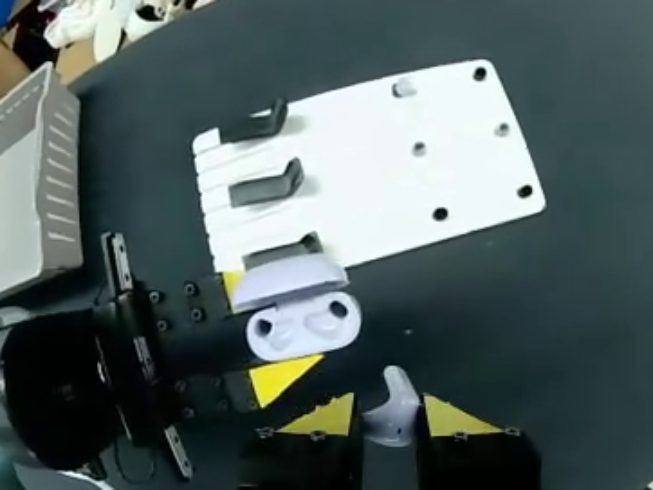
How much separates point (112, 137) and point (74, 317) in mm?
297

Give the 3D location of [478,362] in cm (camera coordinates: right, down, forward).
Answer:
(13.0, 10.4, 30.1)

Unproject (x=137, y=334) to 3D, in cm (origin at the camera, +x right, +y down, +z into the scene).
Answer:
(-9.3, 4.2, 16.7)

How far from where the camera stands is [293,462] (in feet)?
0.256

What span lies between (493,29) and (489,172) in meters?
0.168

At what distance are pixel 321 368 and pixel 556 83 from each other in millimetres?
362

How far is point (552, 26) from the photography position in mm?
318

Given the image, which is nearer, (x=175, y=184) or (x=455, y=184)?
(x=455, y=184)

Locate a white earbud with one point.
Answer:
(394, 404)

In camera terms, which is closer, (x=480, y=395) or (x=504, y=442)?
(x=504, y=442)

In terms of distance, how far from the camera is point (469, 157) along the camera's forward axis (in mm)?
310

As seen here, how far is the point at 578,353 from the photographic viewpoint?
28.7 centimetres

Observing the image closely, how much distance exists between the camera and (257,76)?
1.165 feet

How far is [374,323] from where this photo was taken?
0.317 m

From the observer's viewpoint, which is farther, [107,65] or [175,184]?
[107,65]

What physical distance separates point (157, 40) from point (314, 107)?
239 millimetres

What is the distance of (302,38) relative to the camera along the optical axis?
1.158 ft

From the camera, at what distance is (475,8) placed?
13.05 inches
